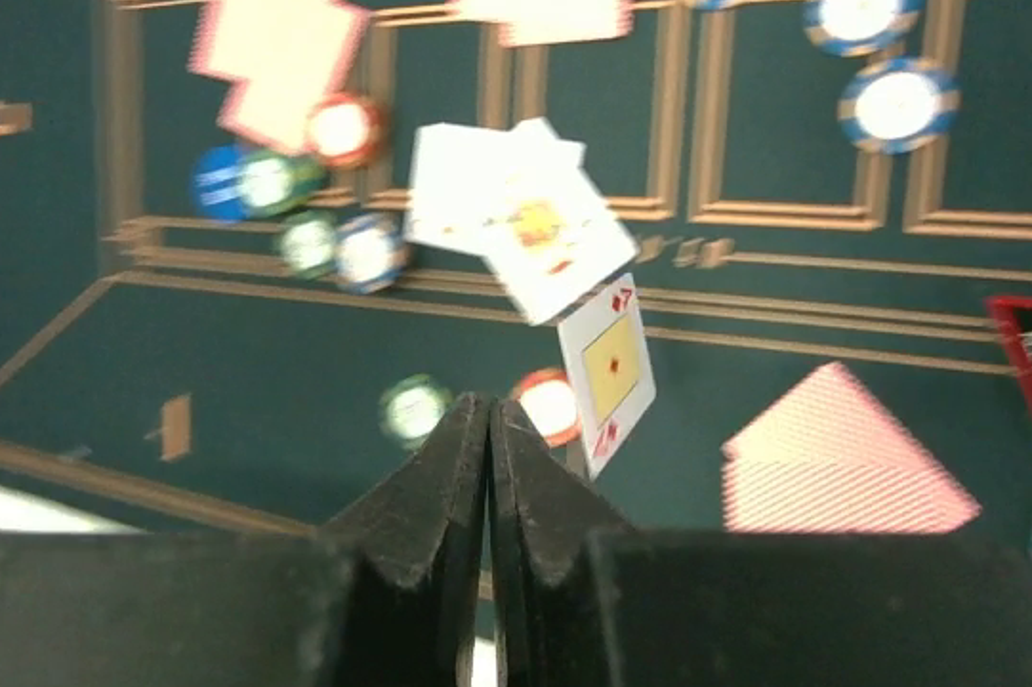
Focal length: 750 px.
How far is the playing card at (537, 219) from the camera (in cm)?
39.2
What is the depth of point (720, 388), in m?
0.359
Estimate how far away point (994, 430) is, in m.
0.314
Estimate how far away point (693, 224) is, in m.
0.355
